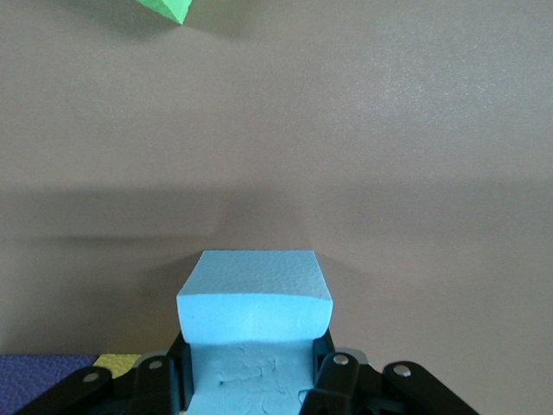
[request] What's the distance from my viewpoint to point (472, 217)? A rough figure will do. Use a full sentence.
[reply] Looking through the camera, point (472, 217) is about 7 inches away.
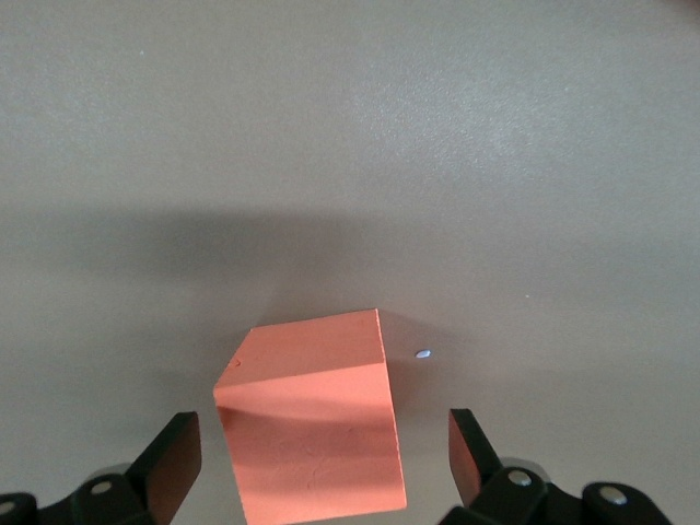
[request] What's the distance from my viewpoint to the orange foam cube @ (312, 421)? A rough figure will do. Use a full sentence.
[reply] Looking through the camera, the orange foam cube @ (312, 421) is about 6 inches away.
